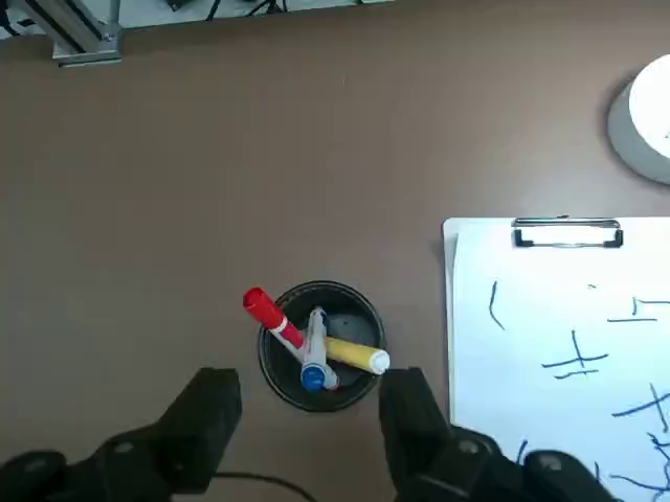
### Distance of the yellow marker from camera < 400 millimetres?
Yes.

### Guess how far the spot at (634, 105) is from the lens. Use millimeters.
Around 364 millimetres.

### I'd like the distance from the camera to the black pen cup. Use millimeters.
Around 286 millimetres.

### Give a pixel on the metal clip, and its distance along the optical axis in millimeters.
(566, 233), 373 millimetres

### Distance, the red-topped pen located at (268, 317) to the spot at (456, 53)? Use millimeters.
Around 354 millimetres.

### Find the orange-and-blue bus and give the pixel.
Not in view.

